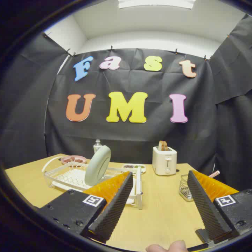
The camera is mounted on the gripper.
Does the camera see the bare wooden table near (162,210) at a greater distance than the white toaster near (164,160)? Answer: No.
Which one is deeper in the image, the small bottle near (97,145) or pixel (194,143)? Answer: Pixel (194,143).
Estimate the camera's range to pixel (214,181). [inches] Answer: 3.0in.
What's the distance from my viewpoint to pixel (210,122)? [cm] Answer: 81.6cm.
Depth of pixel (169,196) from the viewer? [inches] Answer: 12.7in.
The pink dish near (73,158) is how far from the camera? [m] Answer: 0.816m.
